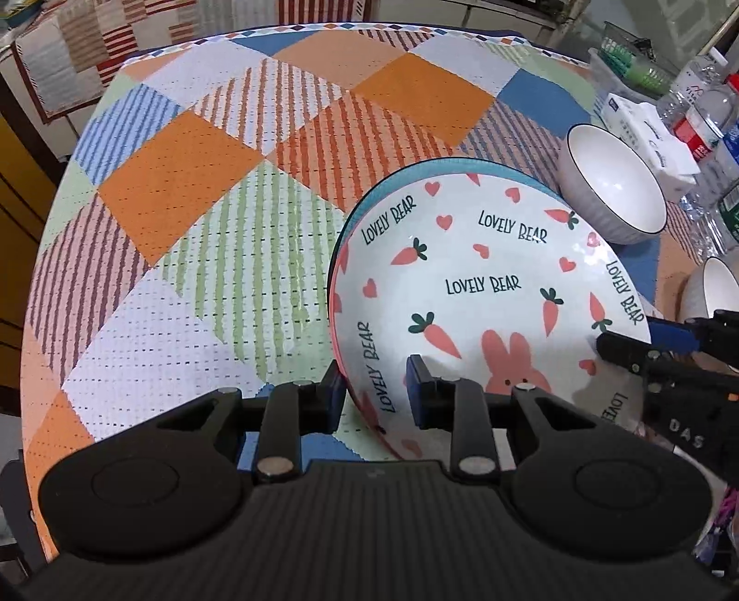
How much further from the camera does the blue-rimmed plate at (467, 163) appear to be than point (352, 468)? 14.1 centimetres
How much distance separates the camera from point (551, 432)? 6.7 centimetres
How far is point (142, 149) from where the picture was taken? 25.7 centimetres
